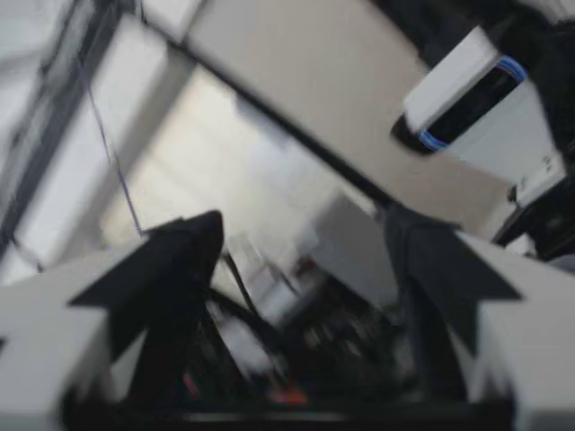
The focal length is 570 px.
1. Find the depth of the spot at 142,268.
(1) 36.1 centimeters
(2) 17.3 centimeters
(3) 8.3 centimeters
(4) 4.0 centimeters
(3)
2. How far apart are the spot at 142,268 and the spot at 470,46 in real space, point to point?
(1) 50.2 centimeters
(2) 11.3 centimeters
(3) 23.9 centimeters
(3)
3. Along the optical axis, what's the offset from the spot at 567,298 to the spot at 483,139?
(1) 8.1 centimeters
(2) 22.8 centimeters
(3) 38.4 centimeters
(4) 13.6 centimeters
(2)
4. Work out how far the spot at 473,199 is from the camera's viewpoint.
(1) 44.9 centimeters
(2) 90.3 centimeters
(2)
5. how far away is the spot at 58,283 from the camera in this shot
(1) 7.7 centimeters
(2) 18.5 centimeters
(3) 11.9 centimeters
(1)
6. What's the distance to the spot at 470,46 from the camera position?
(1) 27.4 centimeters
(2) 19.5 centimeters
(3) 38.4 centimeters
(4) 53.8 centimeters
(1)
